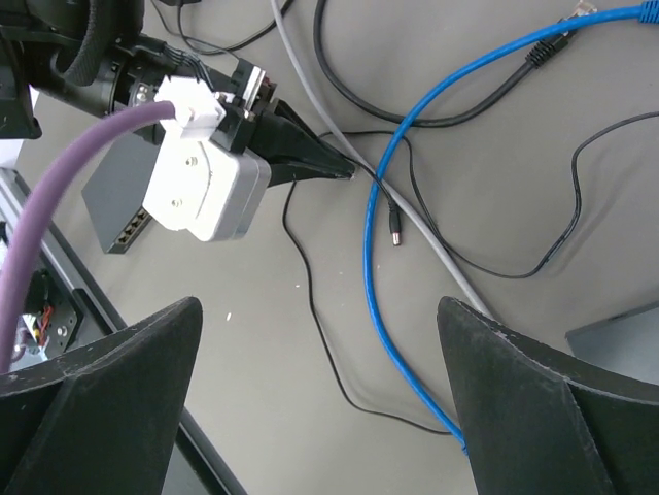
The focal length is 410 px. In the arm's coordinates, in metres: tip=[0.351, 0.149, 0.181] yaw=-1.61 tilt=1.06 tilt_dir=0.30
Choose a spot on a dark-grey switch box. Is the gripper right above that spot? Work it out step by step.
Dark-grey switch box: at (115, 190)
Spot straight below the gripper: (439, 298)
Error right in the picture ~ -0.373 m
Error up in the picture ~ 0.121 m
Picture right, in the arm's axes = (cos(yaw), sin(yaw)) = (cos(-1.61), sin(-1.61)) = (-0.039, -0.999)
Picture up, in the arm's axes = (-sin(yaw), cos(yaw)) = (0.999, -0.039)
Move = error right * picture right + error up * picture up = -0.373 * (-0.039, -0.999) + 0.121 * (0.999, -0.039) = (0.135, 0.368) m
Goal = tip + move = (0.351, 0.149) + (0.135, 0.368) = (0.486, 0.517) m
Length of the move = sqrt(0.135**2 + 0.368**2) = 0.392 m
Lined up (within 0.02 m)? 0.392 >= 0.02, so no
